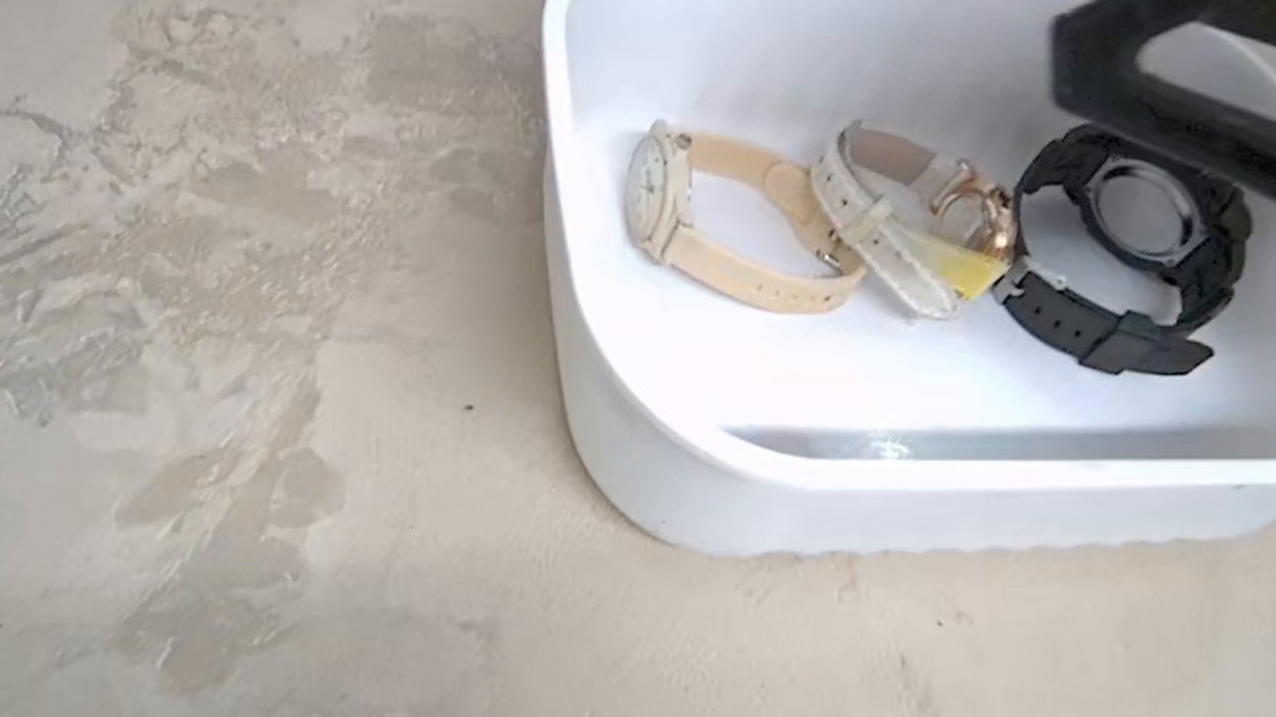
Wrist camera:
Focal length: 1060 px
<question>What does the beige watch near (670, 152) measure lengthwise (cm)? Just the number.</question>
<answer>7.8</answer>
<question>Could you estimate how far the beige watch near (670, 152) is from the camera (cm)? Just the number.</question>
<answer>29.9</answer>
